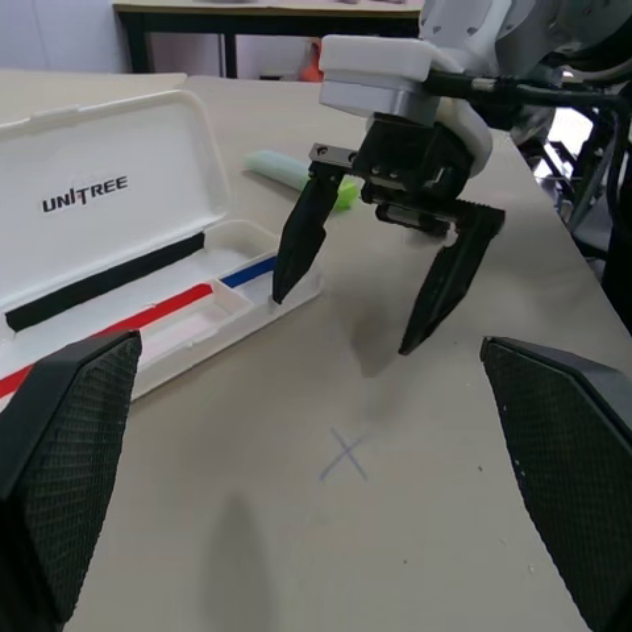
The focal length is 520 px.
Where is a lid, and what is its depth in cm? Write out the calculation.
Pixel: (0, 216)
Opposite edges: (27, 119), (67, 283)
Size in pixels = √((67 − 27)² + (283 − 119)²) = 169 px
Real size ≈ 8.1 cm
Distance = focal length × real size / size in pixels = 520 × 8.1 / 169 = 24.9 cm
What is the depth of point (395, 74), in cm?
19.8
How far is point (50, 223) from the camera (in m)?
0.264
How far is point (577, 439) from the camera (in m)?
0.071
